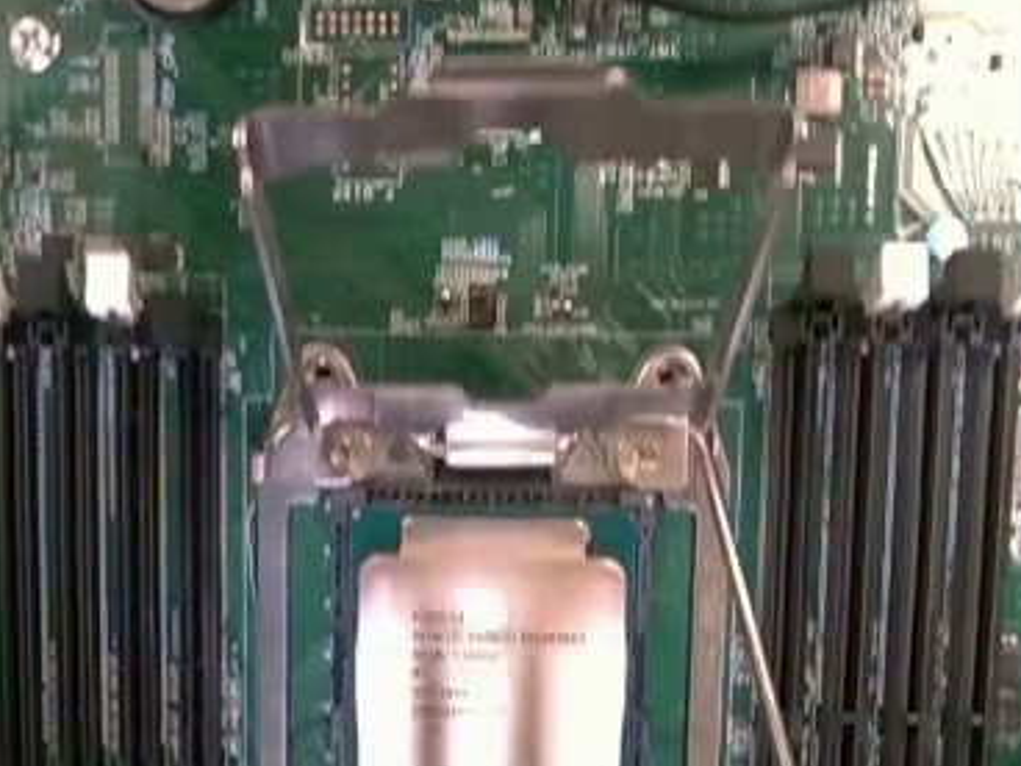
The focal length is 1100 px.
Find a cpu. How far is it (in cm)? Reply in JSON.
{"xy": [489, 659], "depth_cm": 17.4}
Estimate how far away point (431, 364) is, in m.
0.179
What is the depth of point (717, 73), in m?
0.172
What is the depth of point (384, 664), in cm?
17.5
